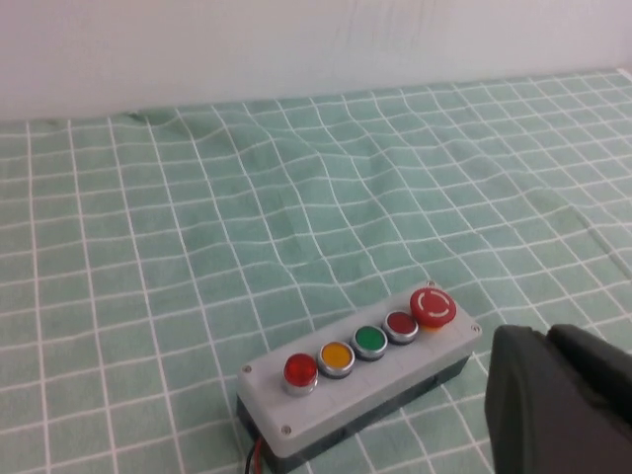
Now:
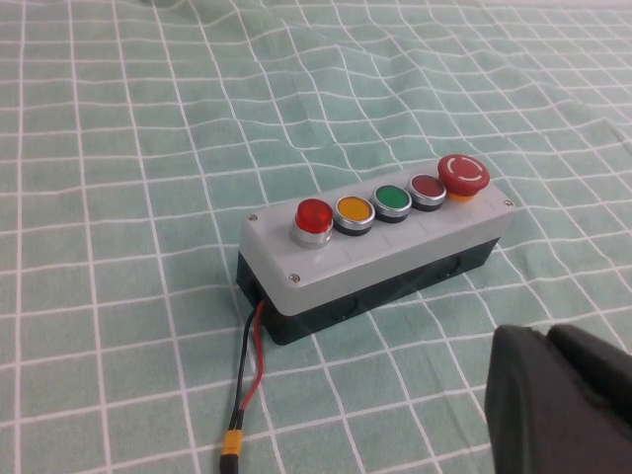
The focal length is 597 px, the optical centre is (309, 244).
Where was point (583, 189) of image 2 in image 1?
[550, 282]
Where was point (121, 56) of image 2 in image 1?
[122, 184]
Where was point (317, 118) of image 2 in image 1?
[303, 231]
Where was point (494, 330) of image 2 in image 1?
[470, 443]
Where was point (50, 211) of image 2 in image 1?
[69, 358]
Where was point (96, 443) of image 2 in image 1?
out of view
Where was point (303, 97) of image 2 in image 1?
[290, 211]
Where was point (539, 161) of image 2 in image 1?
[509, 256]
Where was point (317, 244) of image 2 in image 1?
[305, 393]
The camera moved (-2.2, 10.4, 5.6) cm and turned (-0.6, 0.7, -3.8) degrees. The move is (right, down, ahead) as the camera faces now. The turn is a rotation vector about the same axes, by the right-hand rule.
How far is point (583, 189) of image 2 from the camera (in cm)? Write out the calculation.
Same point in image 1: (550, 282)
Lens distortion: small
Corrected for the turn = (550, 282) rotated by (0.6, -0.7, 3.8) degrees = (539, 291)
Shift in y = 291 - 189 = 102 px
Pixels from centre = 291 - 244 = 47 px
Depth = (focal length * move down - pixels from centre * move ahead) / shift = (597 * 10.4 - 47 * 5.6) / 102 = (6208.8 - 263.2) / 102 = 5945.6 / 102 = 58.3 cm
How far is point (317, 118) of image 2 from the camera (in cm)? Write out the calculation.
Same point in image 1: (303, 231)
Lens distortion: small
Corrected for the turn = (303, 231) rotated by (0.6, -0.7, 3.8) degrees = (297, 224)
Shift in y = 224 - 118 = 106 px
Pixels from centre = 224 - 244 = -20 px
Depth = (focal length * move down - pixels from centre * move ahead) / shift = (597 * 10.4 - (-20) * 5.6) / 106 = (6208.8 - (-112)) / 106 = 6320.8 / 106 = 59.6 cm
